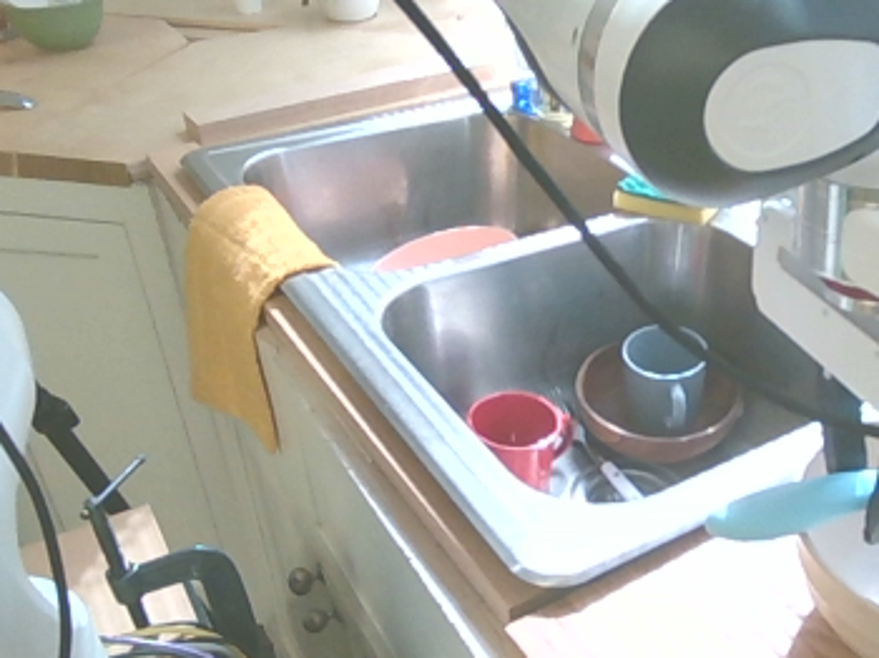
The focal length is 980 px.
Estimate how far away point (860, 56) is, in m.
0.34
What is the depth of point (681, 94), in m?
0.34
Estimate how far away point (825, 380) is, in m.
0.53
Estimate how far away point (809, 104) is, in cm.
34.6
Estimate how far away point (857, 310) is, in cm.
47.1
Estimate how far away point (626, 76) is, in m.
0.34
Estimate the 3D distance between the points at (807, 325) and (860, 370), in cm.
4.9
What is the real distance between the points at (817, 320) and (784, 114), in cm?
17.8
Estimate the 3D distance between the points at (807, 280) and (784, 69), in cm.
18.6
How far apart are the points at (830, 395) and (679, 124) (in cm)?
23.3
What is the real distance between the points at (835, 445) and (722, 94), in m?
0.27
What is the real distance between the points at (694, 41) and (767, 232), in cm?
21.3
